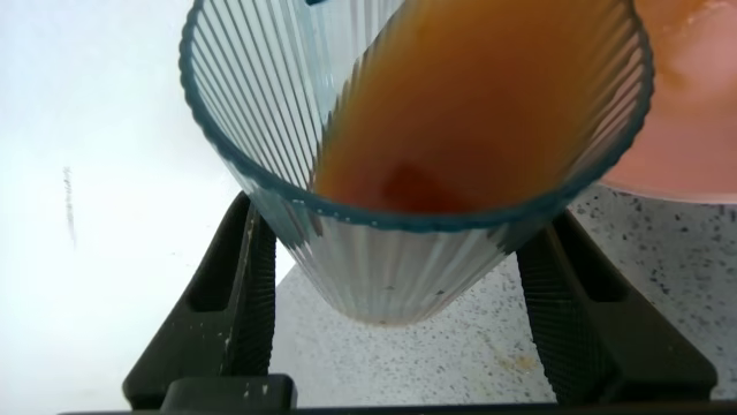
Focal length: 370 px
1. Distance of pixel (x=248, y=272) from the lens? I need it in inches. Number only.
3.3
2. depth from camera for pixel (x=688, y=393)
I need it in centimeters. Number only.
6.4
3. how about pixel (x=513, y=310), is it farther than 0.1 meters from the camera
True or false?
true
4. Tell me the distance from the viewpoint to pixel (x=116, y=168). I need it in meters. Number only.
0.237
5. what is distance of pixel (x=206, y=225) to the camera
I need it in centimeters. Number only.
33.7
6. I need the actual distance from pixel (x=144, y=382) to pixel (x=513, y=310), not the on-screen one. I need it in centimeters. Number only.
21.7
